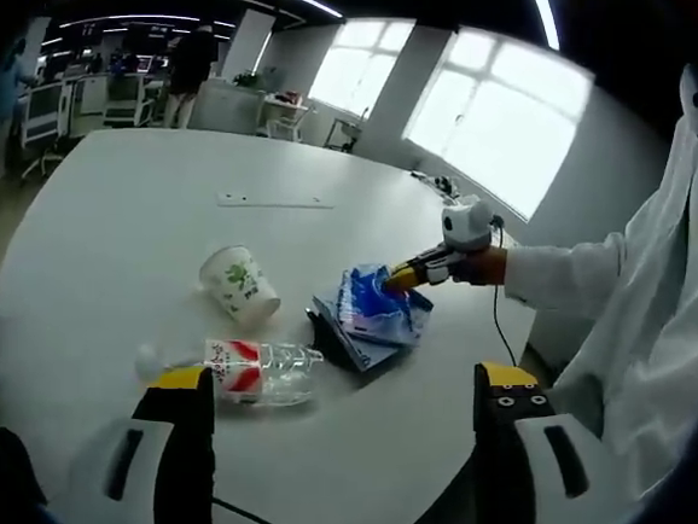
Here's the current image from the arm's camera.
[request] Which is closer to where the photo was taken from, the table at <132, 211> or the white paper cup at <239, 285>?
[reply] The white paper cup.
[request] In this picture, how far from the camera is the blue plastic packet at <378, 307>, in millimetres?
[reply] Around 320 millimetres.
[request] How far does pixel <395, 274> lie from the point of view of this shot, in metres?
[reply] Around 0.396 metres.
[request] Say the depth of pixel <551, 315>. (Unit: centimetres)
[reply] Around 186.3 centimetres.
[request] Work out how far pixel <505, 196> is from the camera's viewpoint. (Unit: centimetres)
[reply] Around 204.8 centimetres.
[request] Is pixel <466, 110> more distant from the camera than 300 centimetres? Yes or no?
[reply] No.
